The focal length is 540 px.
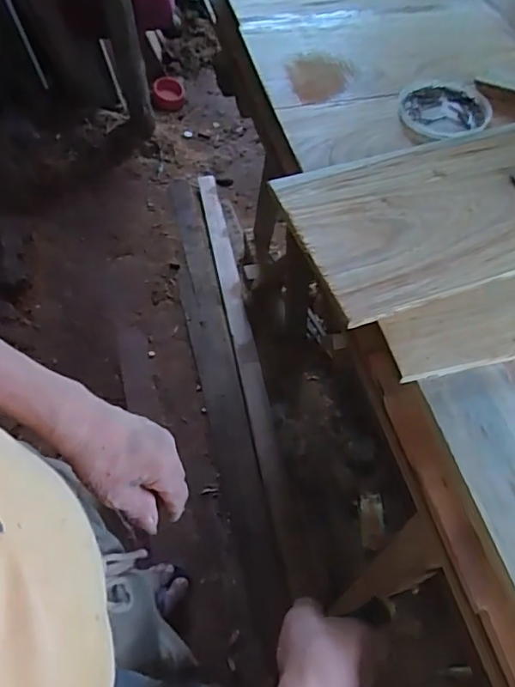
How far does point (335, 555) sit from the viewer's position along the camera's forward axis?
1.220 m

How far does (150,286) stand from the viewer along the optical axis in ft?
5.266

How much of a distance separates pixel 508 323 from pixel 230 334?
1.014 meters

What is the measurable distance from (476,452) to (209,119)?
198.0 centimetres

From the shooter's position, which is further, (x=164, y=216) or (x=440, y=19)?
(x=164, y=216)

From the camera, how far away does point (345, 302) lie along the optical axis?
536 mm

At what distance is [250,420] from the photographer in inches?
54.17

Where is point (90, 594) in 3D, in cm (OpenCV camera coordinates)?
(-9.4, 14.2, 30.3)

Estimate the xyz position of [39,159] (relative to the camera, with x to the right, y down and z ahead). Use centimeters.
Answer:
(-70.7, -59.6, 174.1)

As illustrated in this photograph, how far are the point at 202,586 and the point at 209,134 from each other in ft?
5.398

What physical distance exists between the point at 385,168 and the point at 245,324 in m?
0.903

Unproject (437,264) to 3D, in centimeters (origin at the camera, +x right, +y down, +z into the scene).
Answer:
(19.0, -8.3, 56.8)

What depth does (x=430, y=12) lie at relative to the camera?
89.6 centimetres

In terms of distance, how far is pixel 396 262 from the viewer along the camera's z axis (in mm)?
566

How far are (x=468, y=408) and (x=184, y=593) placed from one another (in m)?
0.850

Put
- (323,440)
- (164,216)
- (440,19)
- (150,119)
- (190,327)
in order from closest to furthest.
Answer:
(440,19), (323,440), (190,327), (164,216), (150,119)

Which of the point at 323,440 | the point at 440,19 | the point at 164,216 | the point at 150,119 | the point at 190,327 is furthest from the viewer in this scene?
the point at 150,119

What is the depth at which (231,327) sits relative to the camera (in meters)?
1.512

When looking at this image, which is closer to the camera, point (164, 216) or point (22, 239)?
point (22, 239)

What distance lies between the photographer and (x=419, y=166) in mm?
654

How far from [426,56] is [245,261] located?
0.907 m

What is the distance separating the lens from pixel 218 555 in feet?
4.010

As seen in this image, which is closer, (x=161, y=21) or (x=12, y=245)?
(x=12, y=245)
